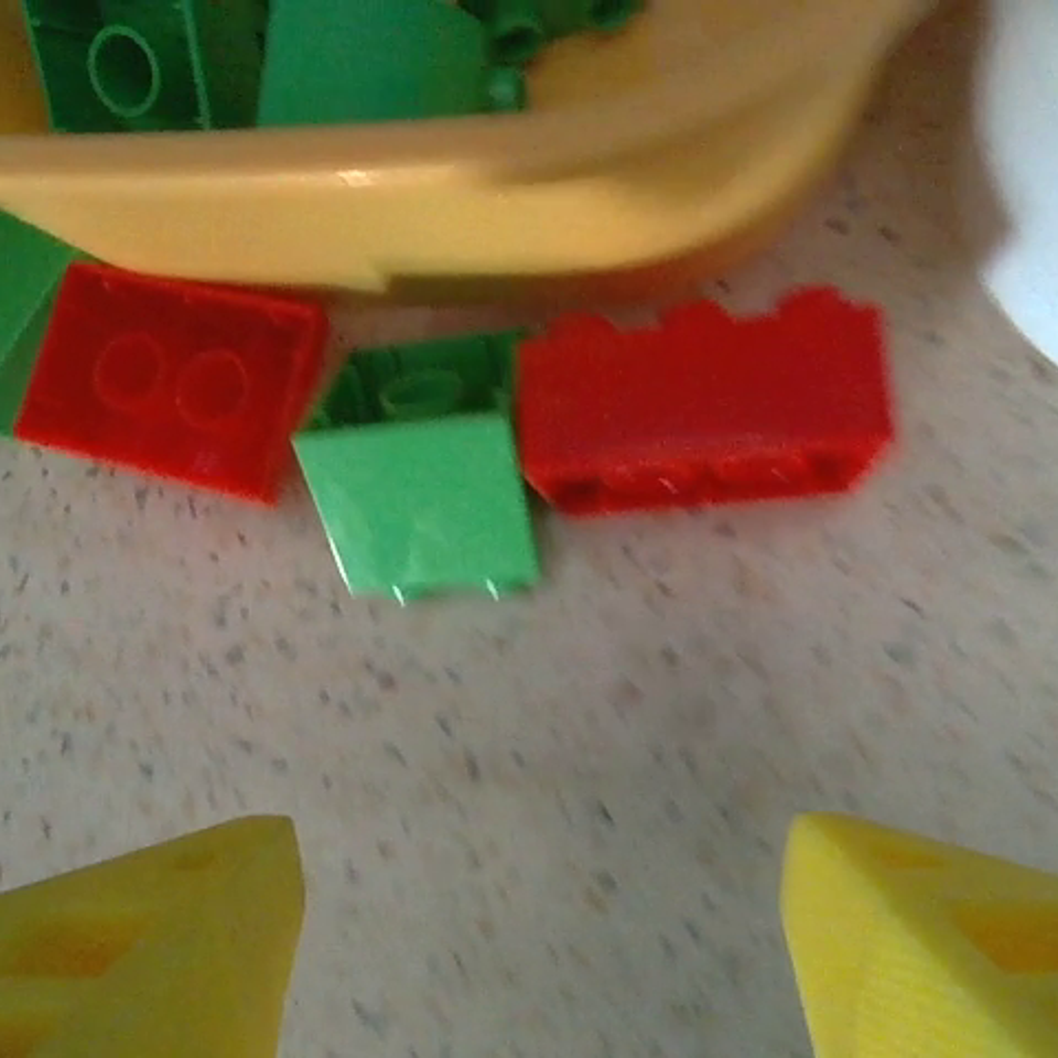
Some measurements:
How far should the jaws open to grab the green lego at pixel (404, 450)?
31 mm

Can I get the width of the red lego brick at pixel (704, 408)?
47 mm

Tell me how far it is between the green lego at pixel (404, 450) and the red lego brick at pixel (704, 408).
42 mm

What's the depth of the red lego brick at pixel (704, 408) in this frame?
112 mm

